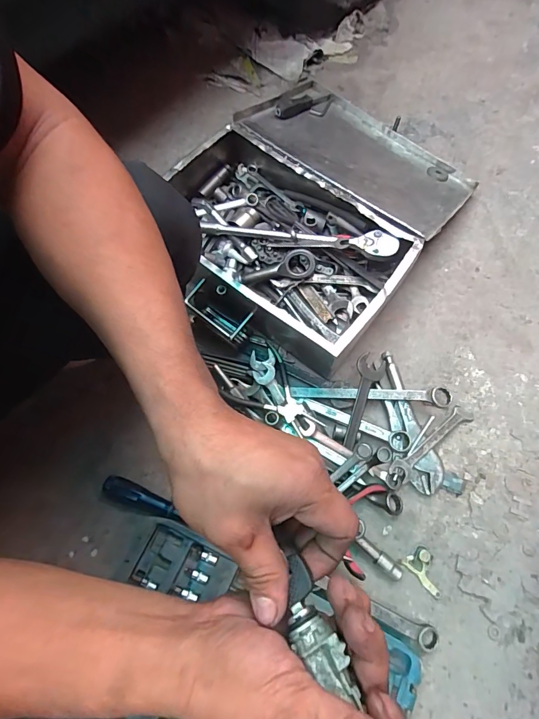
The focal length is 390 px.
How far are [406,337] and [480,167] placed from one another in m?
0.42

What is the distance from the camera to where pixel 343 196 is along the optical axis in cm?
61.1

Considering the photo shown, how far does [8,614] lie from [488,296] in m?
0.72

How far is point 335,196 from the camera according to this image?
63.7 centimetres

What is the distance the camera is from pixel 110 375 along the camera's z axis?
0.65 meters

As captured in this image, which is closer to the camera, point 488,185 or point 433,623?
point 433,623

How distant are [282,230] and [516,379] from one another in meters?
0.45

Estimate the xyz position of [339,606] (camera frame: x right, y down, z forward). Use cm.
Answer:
(3.9, 13.1, 21.4)

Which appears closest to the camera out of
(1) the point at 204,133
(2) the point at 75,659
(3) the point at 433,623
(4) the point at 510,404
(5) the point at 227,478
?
(5) the point at 227,478

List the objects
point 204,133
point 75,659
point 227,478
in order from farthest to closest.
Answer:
point 204,133 → point 75,659 → point 227,478

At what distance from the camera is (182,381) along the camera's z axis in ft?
0.79

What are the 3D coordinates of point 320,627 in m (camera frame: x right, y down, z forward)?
(0.029, 0.144, 0.219)

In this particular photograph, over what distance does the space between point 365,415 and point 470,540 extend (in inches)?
8.73

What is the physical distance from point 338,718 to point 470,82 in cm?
115.4

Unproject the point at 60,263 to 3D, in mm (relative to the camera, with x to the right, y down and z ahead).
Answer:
(-133, -64, 267)

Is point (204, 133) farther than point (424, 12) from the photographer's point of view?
No

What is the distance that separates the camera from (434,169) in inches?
28.52

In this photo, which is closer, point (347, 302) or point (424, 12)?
point (347, 302)

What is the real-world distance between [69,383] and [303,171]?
1.655 ft

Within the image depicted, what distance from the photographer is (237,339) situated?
24.79 inches

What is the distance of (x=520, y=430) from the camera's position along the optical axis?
0.57 metres

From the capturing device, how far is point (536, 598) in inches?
19.86

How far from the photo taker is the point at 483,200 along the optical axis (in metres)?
0.72
